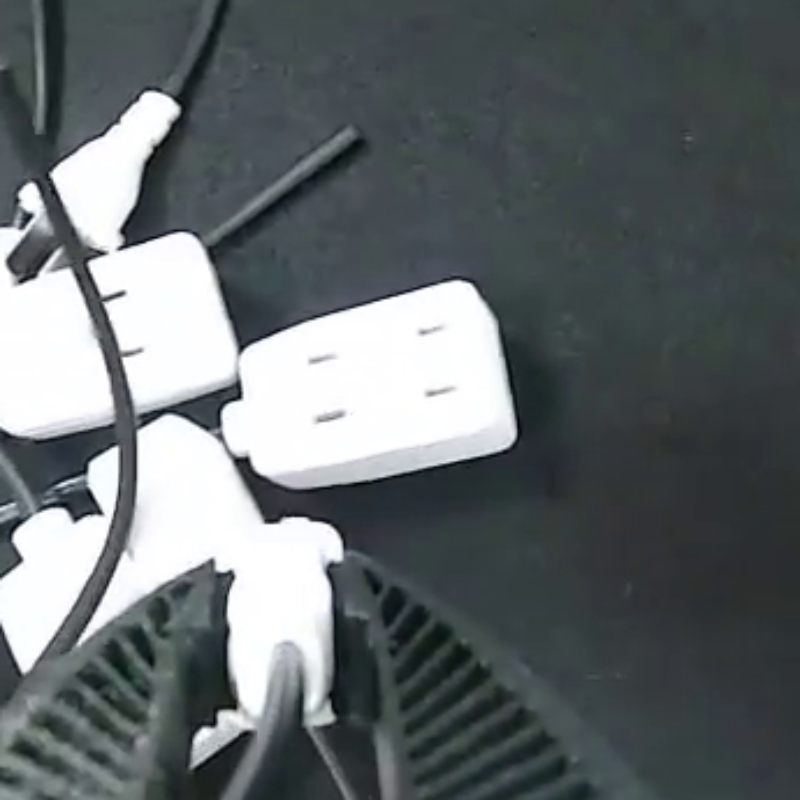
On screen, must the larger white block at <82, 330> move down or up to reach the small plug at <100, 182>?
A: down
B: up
B

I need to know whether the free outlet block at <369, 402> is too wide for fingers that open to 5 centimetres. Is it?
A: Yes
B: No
B

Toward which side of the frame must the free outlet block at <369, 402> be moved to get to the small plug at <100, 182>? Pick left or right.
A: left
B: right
A

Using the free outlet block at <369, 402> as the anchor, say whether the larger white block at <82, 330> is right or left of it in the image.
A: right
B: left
B

